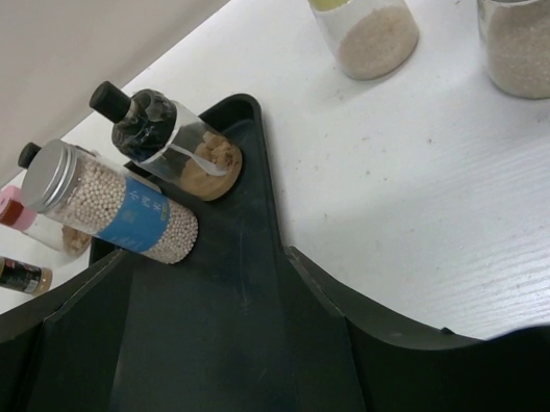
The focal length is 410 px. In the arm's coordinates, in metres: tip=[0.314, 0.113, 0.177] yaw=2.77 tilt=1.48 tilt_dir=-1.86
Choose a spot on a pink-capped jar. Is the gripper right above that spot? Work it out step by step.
Pink-capped jar: at (9, 213)
Where the gripper would land: (381, 341)
Gap right in the image ≈ -0.335 m
Gap up in the image ≈ 0.176 m
Image right, in the arm's axes = (cos(yaw), sin(yaw)) = (cos(2.77), sin(2.77)) = (-0.932, 0.363)
Image up, in the arm's axes = (-sin(yaw), cos(yaw)) = (-0.363, -0.932)
Move = gap right × image right + gap up × image up = -0.335 × (-0.932, 0.363) + 0.176 × (-0.363, -0.932) = (0.248, -0.286) m
Goal = tip + move = (0.314, 0.113) + (0.248, -0.286) = (0.562, -0.173) m
Distance to move = √(0.248² + (-0.286)²) = 0.379 m
Lined up (within 0.02 m)? 0.379 ≥ 0.02, so no
